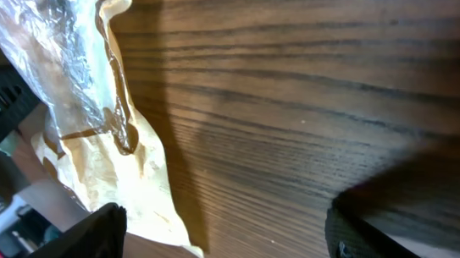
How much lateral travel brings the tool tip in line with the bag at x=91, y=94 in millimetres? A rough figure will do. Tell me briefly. Maybe 64 mm left.
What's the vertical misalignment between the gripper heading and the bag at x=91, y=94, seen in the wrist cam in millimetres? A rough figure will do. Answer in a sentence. Jog 30 mm up.
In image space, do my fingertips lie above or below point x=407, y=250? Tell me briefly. In the photo, the fingertips are above point x=407, y=250.
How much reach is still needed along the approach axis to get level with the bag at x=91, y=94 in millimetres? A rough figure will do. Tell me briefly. About 44 mm, forward only.
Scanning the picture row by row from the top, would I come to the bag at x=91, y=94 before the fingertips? Yes.
